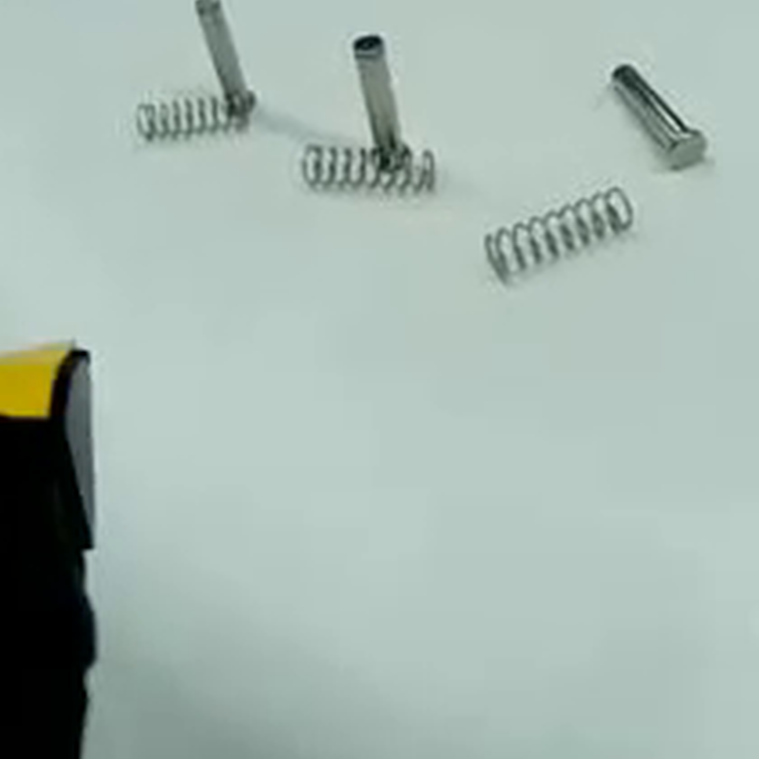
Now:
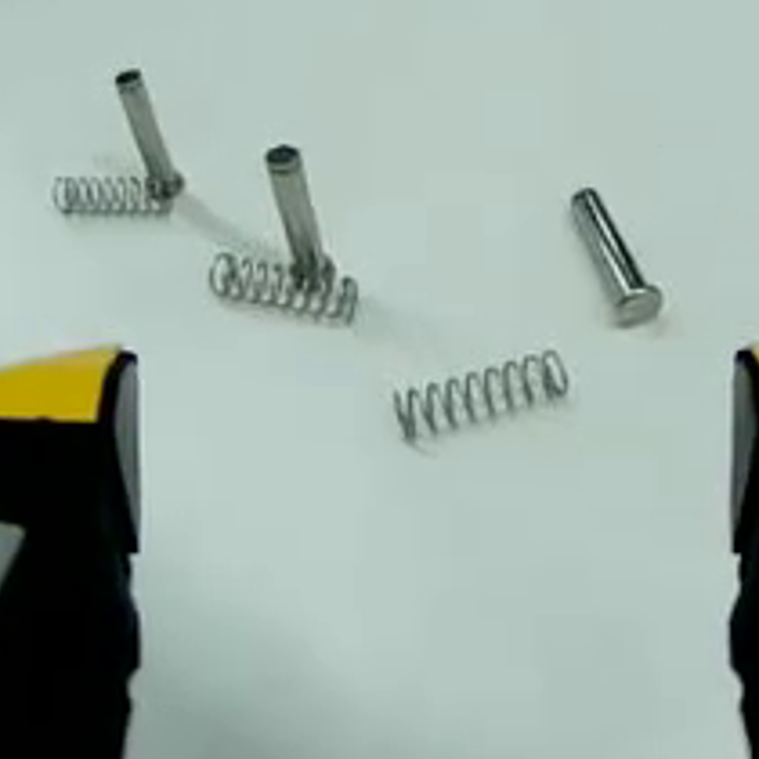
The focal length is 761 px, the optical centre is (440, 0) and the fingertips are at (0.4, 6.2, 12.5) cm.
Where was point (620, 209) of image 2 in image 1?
[656, 79]
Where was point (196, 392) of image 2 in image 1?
[292, 270]
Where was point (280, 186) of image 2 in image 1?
[365, 71]
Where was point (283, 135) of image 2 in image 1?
[363, 32]
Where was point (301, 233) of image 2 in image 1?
[382, 115]
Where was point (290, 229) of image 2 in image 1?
[373, 113]
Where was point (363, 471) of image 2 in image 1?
[454, 314]
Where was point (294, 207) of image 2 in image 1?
[377, 91]
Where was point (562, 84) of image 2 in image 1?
out of view
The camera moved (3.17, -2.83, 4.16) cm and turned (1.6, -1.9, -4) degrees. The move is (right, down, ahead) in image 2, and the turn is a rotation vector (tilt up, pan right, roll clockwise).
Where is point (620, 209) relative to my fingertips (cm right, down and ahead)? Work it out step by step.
Same point in image 1: (656, 79)
Lens distortion: small
Without the rotation = (656, 79) rotated by (-1.6, 1.9, 4) degrees = (677, 117)
Shift in y = 117 - 209 = -92 px
Pixels from centre = 117 - 0 = 117 px
Depth = (focal length * move down - pixels from centre * move ahead) / shift = (761 * (-2.83) - 117 * 4.16) / (-92) = (-2153.63 - 486.72) / (-92) = -2640.35 / (-92) = 28.7 cm
Right of the camera: about 7.1 cm
Down from the camera: about 8.3 cm
From the fingertips = (right, down, depth) - fingertips = (7.1, 8.3, 28.7) - (0.4, 6.2, 12.5) = (6.7, 2.1, 16.2) cm
If I closed now, would that point be between the fingertips? no
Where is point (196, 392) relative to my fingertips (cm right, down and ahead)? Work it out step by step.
Same point in image 1: (292, 270)
Lens distortion: too large to triangulate
Depth by eye: about 21.5 cm
Right of the camera: about -7.9 cm
Down from the camera: about 12.7 cm
From the fingertips = (right, down, depth) - fingertips = (-7.9, 12.7, 21.5) - (0.4, 6.2, 12.5) = (-8.3, 6.5, 9.0) cm
If I closed now, would that point be between the fingertips? no
